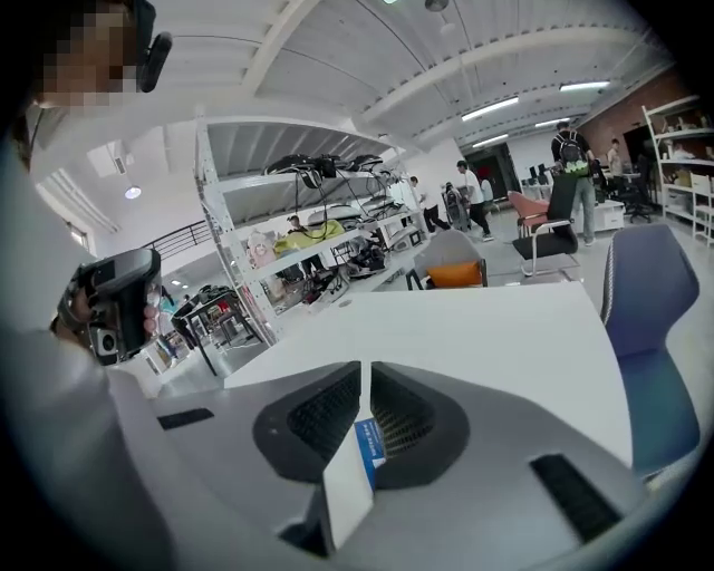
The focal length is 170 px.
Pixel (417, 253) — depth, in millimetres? 1714mm
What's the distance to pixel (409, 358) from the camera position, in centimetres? 29.2cm
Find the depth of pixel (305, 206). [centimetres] 152.4cm
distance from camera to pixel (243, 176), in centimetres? 110.7cm
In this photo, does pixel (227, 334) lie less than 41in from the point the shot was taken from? no
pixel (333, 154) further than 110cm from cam yes
